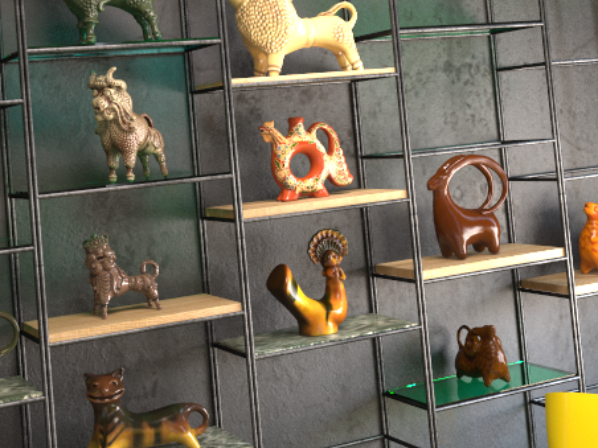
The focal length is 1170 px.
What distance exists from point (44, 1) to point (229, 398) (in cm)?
116

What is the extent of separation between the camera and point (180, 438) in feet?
9.70

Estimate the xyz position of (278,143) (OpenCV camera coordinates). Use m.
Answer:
(-0.05, -0.21, 3.10)

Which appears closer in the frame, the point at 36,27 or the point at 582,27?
the point at 36,27

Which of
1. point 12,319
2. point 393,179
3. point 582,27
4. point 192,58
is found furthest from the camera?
point 582,27

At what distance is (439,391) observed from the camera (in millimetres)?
3348

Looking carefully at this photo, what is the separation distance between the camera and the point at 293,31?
9.89ft

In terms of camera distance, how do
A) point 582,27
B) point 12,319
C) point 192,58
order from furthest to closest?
point 582,27 > point 192,58 > point 12,319

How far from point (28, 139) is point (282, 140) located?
27.7 inches

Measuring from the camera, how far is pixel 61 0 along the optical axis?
2.98m

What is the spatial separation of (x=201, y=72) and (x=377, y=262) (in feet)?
2.49

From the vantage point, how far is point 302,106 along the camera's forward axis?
10.8 feet

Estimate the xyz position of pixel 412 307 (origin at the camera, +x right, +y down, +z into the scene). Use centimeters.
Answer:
(33, 24, 347)

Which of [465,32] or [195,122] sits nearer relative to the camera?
[195,122]

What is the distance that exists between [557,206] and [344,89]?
0.83 meters

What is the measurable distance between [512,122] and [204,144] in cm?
102

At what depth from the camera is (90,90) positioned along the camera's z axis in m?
3.03

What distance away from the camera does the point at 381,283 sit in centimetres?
342

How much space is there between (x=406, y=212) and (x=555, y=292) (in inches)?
23.2

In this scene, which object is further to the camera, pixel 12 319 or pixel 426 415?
pixel 426 415

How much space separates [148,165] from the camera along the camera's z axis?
311cm

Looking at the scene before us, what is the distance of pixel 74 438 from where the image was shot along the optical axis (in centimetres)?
306

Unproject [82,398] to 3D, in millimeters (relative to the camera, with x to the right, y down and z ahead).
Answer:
(-543, 431, 3061)
